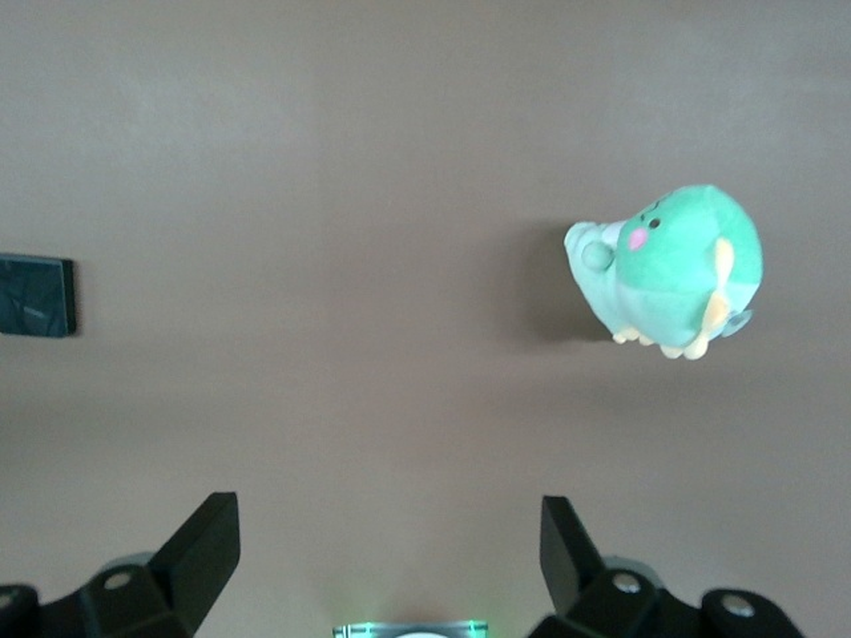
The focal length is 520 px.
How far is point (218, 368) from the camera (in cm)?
56.3
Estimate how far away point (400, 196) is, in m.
0.524
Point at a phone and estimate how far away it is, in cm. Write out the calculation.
Pixel: (33, 297)
Opposite edges: (38, 257), (38, 336)
Span in the image = 336 - 257 = 79 px
Physical span ≈ 8.4 cm
Distance from the camera = focal length · physical span / span in the image = 520 · 8.4 / 79 = 55.3 cm
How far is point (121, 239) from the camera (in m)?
0.528
